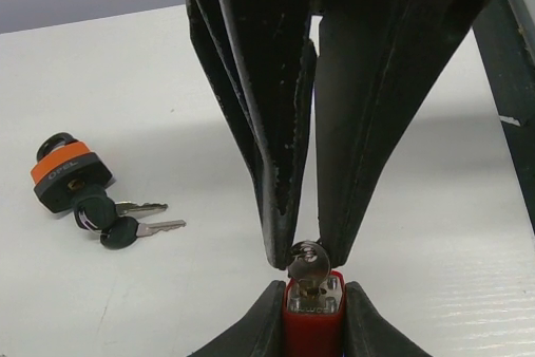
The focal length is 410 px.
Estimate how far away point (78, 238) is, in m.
0.267
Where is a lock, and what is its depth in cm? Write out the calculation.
Pixel: (67, 168)
Edge pixels: (36, 195), (91, 151)
Size in pixels = √((91 - 36)² + (195 - 151)²) = 70 px
Actual size ≈ 4.4 cm
Distance from the camera = focal length · actual size / size in pixels = 410 · 4.4 / 70 = 25.8 cm
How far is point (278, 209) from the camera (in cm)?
10.7
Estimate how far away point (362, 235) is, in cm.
23.4
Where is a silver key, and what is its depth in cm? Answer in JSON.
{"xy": [147, 229], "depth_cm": 25.9}
